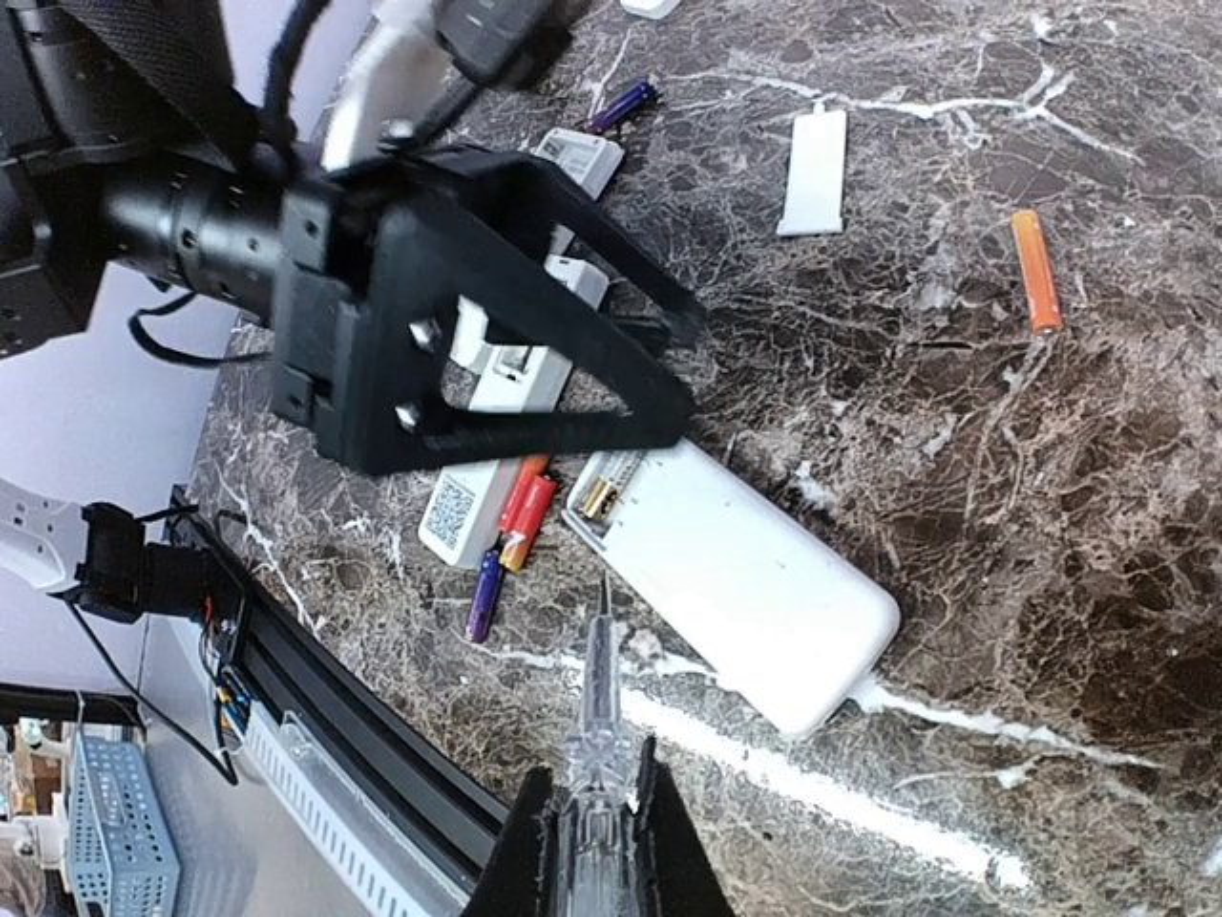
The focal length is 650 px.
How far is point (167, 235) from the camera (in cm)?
15.9
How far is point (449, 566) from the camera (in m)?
0.32
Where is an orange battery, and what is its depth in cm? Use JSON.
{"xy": [1028, 234], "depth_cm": 17.2}
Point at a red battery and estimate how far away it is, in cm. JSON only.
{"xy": [541, 495], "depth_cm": 28.0}
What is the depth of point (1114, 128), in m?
0.16
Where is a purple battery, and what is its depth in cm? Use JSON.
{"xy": [489, 572], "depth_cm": 28.9}
